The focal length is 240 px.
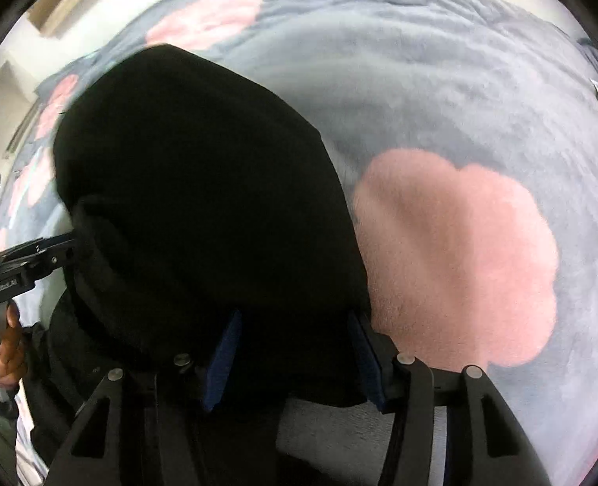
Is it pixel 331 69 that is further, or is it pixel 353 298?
pixel 331 69

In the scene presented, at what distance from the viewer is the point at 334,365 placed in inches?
4.06

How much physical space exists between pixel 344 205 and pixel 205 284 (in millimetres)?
80

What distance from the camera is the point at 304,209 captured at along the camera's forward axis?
110 millimetres

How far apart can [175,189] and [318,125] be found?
0.305ft

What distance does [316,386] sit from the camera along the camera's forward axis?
0.337ft

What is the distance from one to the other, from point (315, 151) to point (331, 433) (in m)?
0.144

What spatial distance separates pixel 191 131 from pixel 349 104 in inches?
3.94

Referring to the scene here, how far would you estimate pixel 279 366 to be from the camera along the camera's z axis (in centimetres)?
10.6

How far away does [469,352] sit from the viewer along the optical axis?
8.9 cm

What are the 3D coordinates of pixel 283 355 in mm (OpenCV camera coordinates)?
(-7, 53, 107)

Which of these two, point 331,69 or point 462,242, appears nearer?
point 462,242

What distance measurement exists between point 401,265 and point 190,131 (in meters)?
0.123

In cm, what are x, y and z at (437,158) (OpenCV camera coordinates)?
(8.0, -5.0, 11.8)

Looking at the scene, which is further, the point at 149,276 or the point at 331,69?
the point at 331,69

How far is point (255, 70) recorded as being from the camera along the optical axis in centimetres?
16.6

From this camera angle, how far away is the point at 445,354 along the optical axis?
0.092m

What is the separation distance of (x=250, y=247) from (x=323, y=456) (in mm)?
117

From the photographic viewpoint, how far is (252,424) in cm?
9.7

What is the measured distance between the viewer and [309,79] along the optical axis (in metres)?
0.151

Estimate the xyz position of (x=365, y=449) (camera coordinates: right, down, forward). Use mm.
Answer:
(35, 104, 86)
